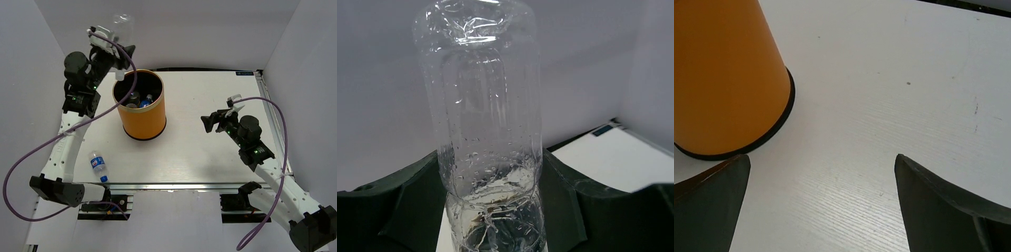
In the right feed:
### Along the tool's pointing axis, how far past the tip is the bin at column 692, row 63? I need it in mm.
154 millimetres

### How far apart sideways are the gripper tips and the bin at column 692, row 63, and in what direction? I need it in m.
0.142 metres left

